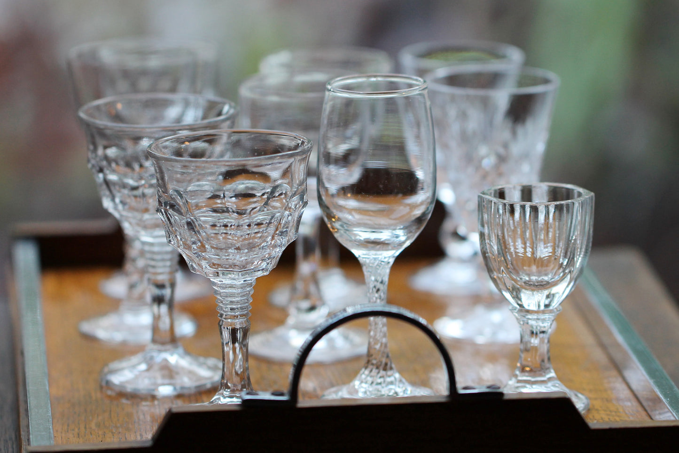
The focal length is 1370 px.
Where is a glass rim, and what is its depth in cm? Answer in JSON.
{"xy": [215, 132], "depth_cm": 60.4}
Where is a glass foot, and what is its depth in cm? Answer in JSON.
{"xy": [162, 372], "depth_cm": 66.9}
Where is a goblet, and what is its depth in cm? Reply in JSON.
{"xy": [375, 194], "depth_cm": 60.8}
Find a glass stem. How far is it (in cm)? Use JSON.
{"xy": [233, 335], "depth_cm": 59.9}
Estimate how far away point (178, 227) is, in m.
0.58
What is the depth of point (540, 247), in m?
0.60
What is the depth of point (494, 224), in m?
0.60
